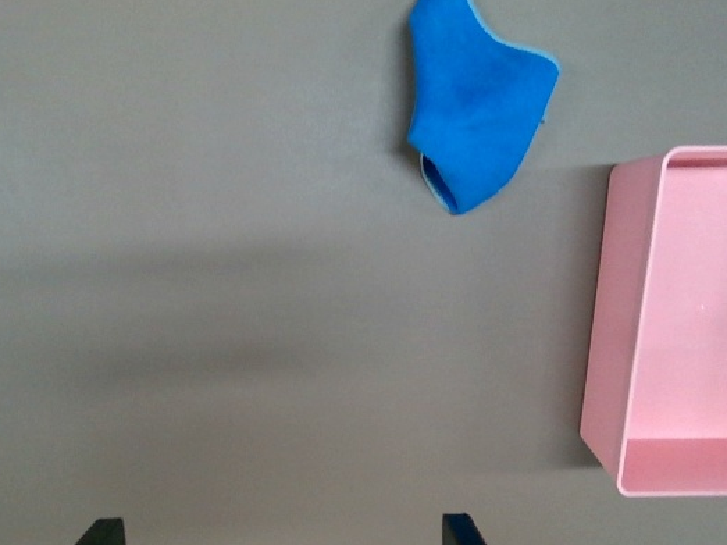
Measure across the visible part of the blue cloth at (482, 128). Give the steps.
Actual span ≈ 15.9 cm
Edges: (481, 202), (484, 26)
Span in the image = √((484 − 481)² + (202 − 26)²) = 176 px
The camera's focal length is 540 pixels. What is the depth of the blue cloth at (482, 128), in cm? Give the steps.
Depth = focal length × actual span ÷ span in the image = 540 × 15.9 ÷ 176 = 48.8 cm
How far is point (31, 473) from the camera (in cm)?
62.8
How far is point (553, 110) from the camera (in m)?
0.52
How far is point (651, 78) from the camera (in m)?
0.52
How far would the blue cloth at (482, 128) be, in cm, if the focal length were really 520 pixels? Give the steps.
Depth = focal length × actual span ÷ span in the image = 520 × 15.9 ÷ 176 = 47.0 cm
